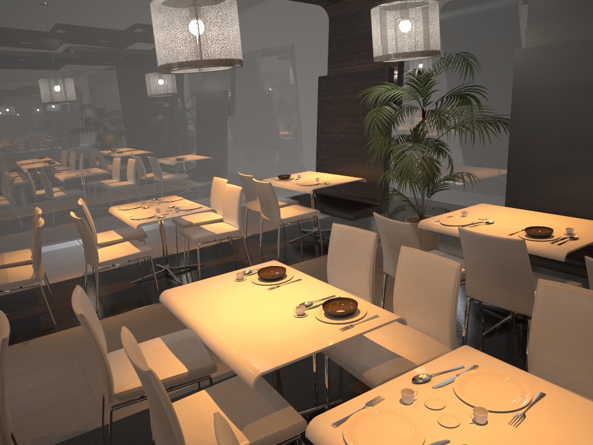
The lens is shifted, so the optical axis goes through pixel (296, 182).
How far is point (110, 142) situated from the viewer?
7.16 meters

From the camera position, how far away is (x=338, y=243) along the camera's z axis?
3.39m

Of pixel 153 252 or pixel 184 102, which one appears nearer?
pixel 153 252

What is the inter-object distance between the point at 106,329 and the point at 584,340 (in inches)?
137

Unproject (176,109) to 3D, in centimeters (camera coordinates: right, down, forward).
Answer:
(-179, -108, 761)

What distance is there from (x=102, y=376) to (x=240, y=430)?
784mm

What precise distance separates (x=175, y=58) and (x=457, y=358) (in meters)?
2.65

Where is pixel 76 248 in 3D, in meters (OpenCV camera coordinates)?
(-2.92, 0.88, 6.80)

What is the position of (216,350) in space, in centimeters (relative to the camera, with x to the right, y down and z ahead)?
(-34, 72, 220)

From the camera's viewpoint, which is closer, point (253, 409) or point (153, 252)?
point (253, 409)

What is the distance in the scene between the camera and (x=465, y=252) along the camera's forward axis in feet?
10.3

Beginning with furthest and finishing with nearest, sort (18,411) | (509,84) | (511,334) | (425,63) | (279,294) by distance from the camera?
(425,63) → (509,84) → (511,334) → (18,411) → (279,294)

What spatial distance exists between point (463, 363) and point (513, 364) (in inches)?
60.6

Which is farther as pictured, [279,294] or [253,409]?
[279,294]

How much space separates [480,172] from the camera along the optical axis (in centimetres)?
665

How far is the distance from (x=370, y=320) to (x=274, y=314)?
1.53 feet

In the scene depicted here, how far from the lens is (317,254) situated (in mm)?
5638

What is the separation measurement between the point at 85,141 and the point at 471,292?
5.64m

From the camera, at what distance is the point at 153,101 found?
24.4 ft

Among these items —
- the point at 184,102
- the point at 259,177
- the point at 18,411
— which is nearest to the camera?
the point at 18,411

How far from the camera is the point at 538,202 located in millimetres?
4363

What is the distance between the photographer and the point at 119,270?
18.7 ft

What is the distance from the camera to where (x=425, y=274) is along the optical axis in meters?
2.66
